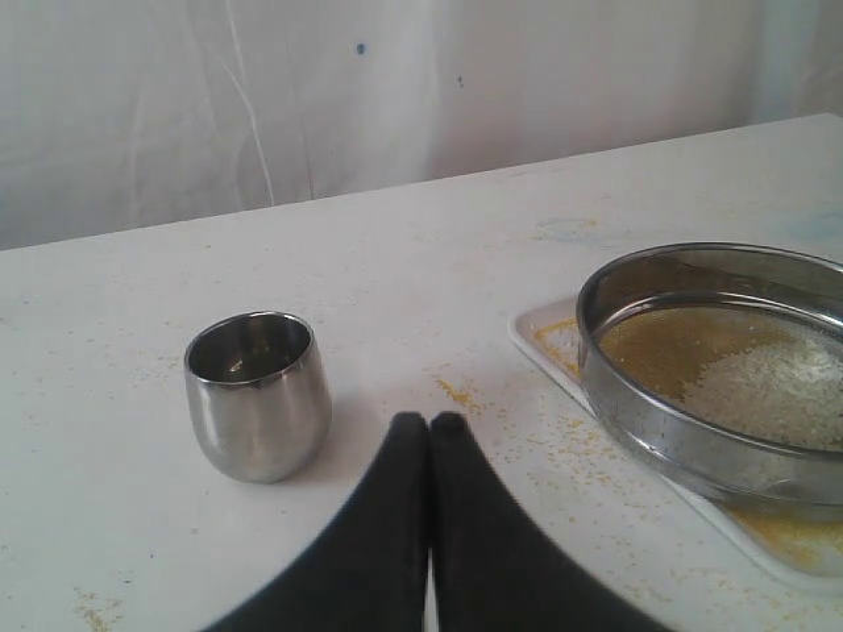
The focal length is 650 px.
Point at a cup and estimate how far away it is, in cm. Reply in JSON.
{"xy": [258, 398], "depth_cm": 32.1}
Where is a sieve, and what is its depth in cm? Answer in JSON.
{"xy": [713, 341], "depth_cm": 43.7}
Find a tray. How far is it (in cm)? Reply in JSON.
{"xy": [797, 552], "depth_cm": 30.0}
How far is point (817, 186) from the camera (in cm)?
67.6
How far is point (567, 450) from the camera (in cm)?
36.6
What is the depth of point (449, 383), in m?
0.426
